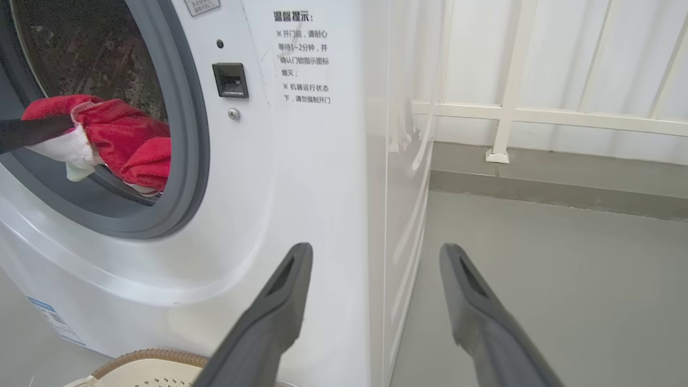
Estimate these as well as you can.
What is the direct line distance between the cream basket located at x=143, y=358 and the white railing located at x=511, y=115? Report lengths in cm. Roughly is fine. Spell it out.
one hundred seven centimetres
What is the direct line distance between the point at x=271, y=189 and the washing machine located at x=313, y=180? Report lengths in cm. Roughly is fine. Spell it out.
four centimetres
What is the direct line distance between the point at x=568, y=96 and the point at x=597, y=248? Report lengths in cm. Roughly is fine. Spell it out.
fifty-two centimetres
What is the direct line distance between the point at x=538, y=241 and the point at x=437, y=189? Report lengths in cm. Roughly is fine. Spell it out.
thirty-five centimetres
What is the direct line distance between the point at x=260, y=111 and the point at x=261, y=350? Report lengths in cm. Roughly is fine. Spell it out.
eighteen centimetres
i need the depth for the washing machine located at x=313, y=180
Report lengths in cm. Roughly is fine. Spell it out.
twenty-two centimetres
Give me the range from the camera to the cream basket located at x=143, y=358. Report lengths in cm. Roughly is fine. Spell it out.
forty centimetres
